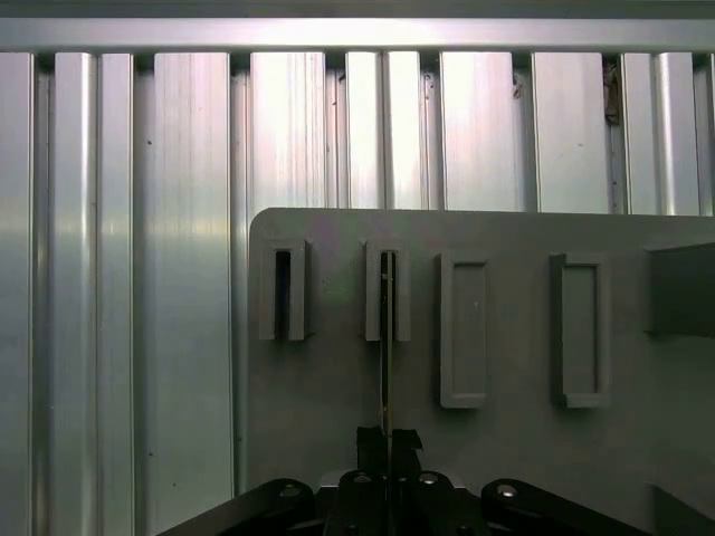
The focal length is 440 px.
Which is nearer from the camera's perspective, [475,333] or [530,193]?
[475,333]

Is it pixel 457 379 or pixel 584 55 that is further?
pixel 584 55

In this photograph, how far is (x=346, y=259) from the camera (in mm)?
172

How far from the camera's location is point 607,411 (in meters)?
0.174

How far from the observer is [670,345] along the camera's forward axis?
0.177 m

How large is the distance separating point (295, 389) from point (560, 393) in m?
0.102

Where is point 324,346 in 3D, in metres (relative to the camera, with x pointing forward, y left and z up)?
(0.172, 0.012, -0.028)

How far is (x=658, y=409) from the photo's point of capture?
0.575 ft

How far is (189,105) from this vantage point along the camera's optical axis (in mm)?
183

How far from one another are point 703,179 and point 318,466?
0.203 metres

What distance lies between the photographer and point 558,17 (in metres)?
0.189

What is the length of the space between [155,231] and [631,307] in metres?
0.195

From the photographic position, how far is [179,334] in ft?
0.585

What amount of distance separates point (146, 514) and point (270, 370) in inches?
3.06

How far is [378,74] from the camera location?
0.612ft

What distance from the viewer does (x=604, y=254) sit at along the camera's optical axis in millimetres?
167

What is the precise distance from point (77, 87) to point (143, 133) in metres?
0.032

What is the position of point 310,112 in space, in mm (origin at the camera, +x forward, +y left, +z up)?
(184, 19, 68)

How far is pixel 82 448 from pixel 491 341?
16.8 cm

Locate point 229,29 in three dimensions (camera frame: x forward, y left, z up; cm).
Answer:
(18.4, 5.3, 10.3)
